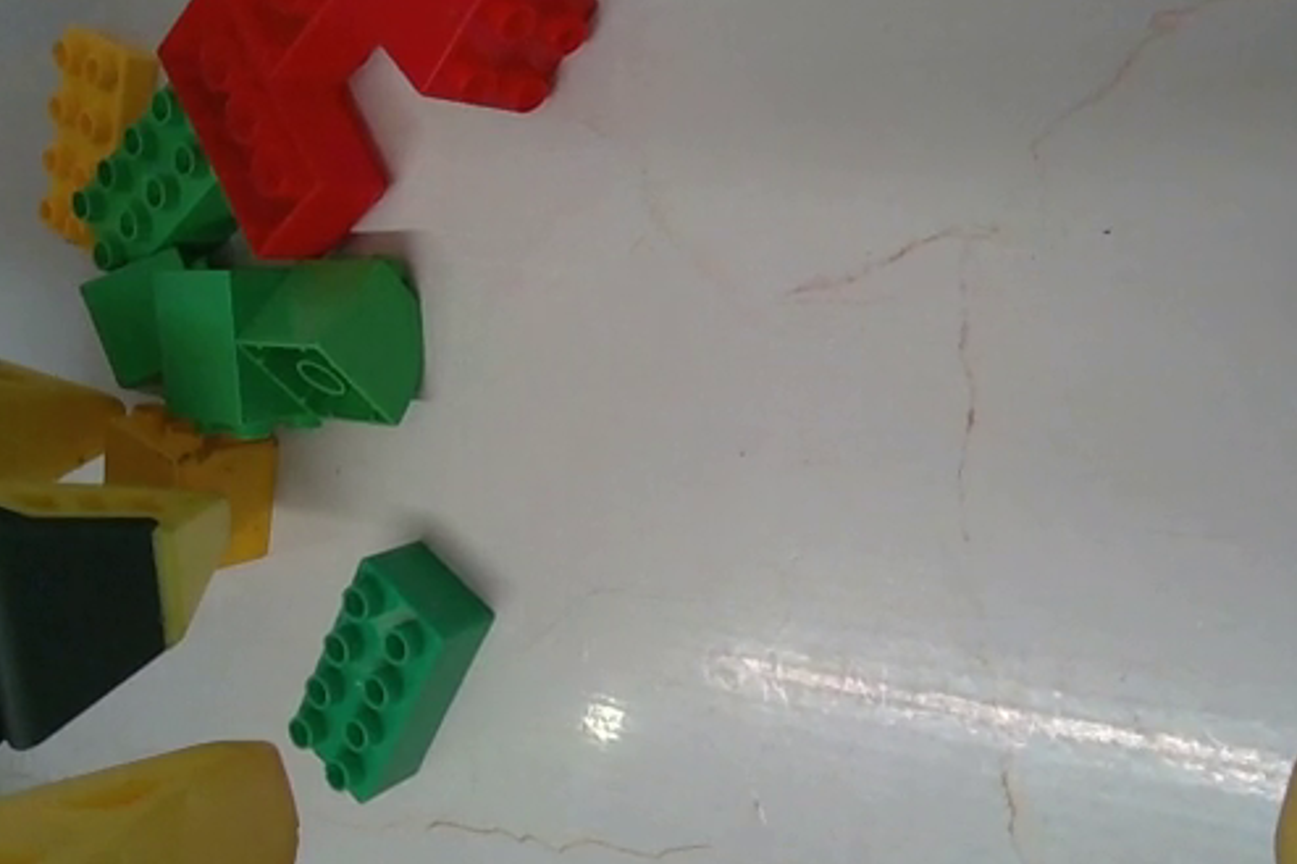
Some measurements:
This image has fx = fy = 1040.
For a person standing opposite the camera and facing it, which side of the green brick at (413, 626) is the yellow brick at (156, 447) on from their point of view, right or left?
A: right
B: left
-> A
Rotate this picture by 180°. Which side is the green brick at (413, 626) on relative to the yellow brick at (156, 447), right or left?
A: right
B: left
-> B
